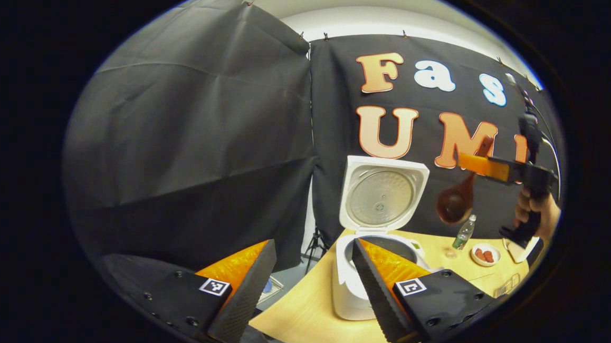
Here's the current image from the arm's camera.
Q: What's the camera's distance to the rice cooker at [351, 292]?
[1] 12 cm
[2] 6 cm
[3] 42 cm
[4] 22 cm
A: 4
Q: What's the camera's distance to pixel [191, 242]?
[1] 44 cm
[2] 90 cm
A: 1
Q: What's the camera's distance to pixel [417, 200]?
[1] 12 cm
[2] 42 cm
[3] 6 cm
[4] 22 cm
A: 2
